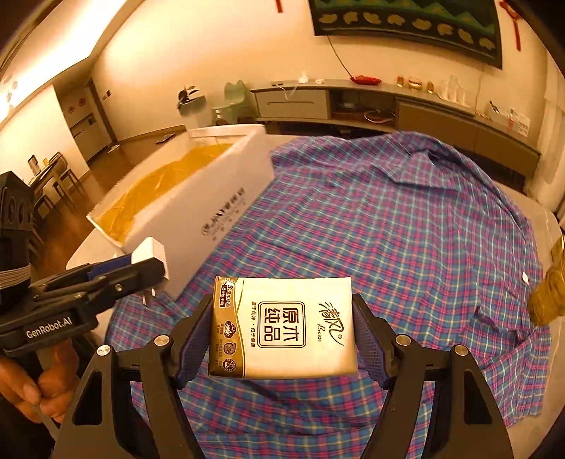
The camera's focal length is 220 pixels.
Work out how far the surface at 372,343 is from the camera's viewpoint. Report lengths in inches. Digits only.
3.0
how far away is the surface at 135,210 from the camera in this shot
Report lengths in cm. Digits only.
37.6
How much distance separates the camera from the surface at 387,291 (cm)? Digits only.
23.6
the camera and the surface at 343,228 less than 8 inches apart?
no
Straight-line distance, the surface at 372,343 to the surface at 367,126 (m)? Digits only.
1.509
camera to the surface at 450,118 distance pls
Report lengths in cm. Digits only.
85.9
